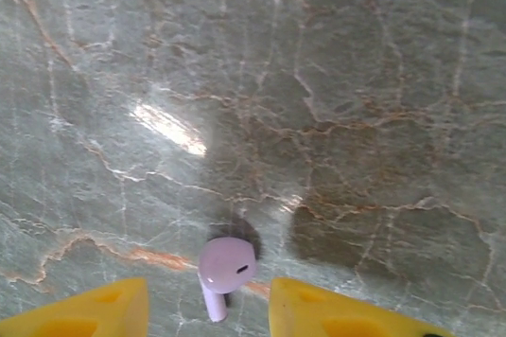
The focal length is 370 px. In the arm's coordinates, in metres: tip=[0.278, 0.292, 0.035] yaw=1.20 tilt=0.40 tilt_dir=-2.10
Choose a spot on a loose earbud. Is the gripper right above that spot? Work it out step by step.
Loose earbud: pixel (225, 270)
Spot straight below the gripper: (219, 274)
Error right in the picture ~ 0.002 m
Error up in the picture ~ 0.001 m
Picture right, in the arm's axes = (cos(yaw), sin(yaw)) = (cos(1.20), sin(1.20)) = (0.362, 0.932)
Picture up, in the arm's axes = (-sin(yaw), cos(yaw)) = (-0.932, 0.362)
Move = error right * picture right + error up * picture up = 0.002 * (0.362, 0.932) + 0.001 * (-0.932, 0.362) = (0.000, 0.002) m
Target = tip + move = (0.278, 0.292) + (0.000, 0.002) = (0.278, 0.294) m
Distance to move = sqrt(0.000**2 + 0.002**2) = 0.002 m
Lined up (within 0.02 m)? 0.002 < 0.02, so yes
